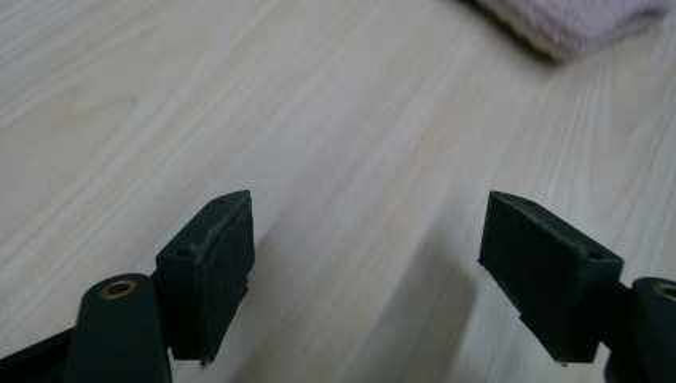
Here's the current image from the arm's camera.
[request] What depth would a depth sensor at the camera report for the spot at pixel (389, 91) (cm)?
[reply] 14.1 cm
[request] How far away from the viewer does the spot at pixel (241, 181) sit (cm)?
[reply] 12.0 cm
[request] Distance from camera to the spot at pixel (377, 331): does it exceed 5 cm?
[reply] yes
[request] The spot at pixel (107, 273) and the spot at pixel (490, 32): which one is nearer to the camera?
[reply] the spot at pixel (107, 273)
